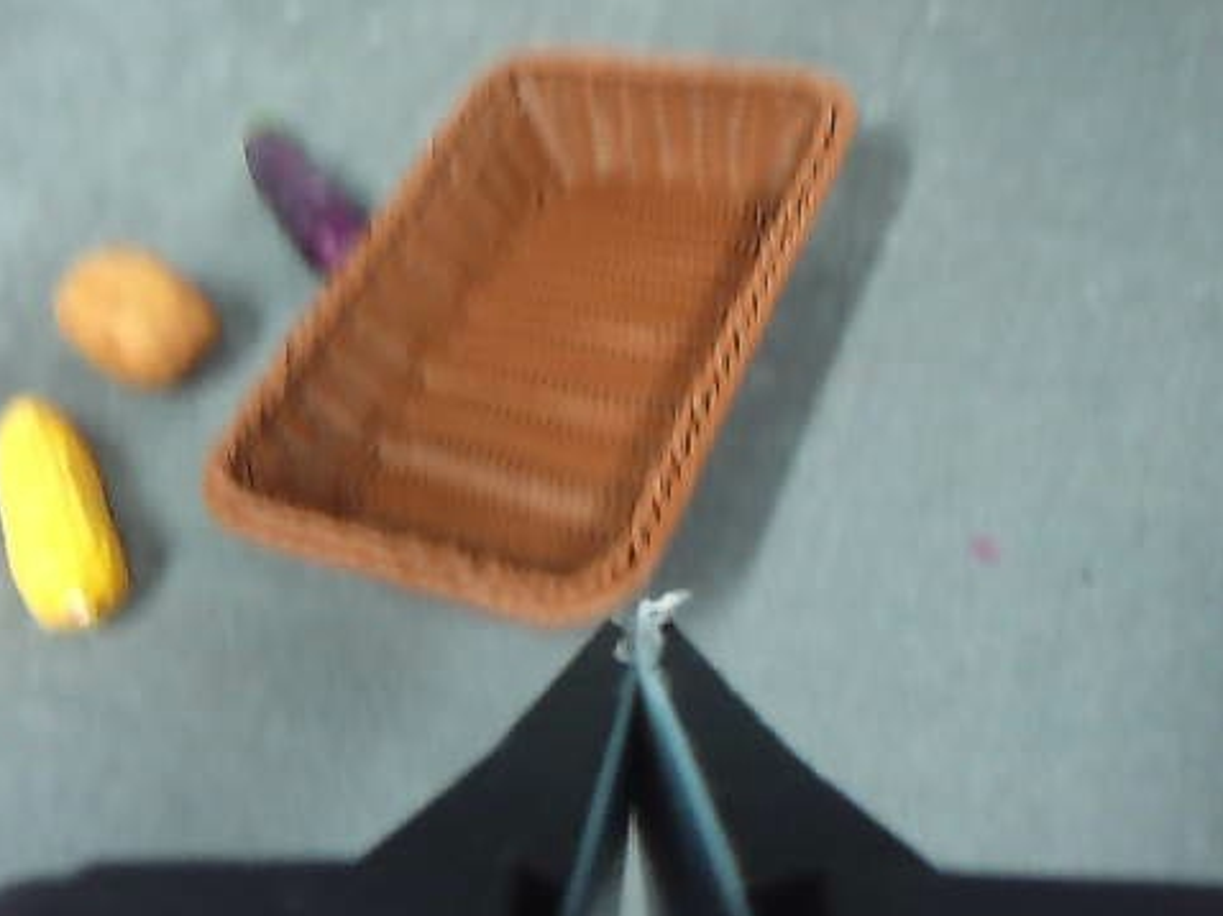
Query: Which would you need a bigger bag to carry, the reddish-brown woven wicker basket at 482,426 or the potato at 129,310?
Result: the reddish-brown woven wicker basket
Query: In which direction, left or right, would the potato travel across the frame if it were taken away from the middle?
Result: left
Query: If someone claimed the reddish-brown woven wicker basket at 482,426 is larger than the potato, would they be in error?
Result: no
